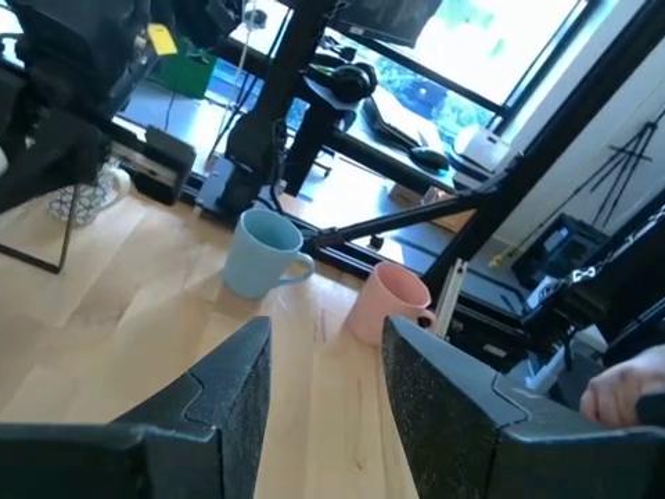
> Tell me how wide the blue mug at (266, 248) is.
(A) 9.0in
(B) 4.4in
B
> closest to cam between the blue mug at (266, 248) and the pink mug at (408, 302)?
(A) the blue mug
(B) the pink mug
A
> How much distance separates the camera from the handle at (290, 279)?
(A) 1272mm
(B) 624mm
B
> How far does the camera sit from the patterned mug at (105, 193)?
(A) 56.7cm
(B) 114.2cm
A
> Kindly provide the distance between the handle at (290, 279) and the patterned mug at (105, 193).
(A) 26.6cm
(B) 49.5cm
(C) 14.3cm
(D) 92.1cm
A
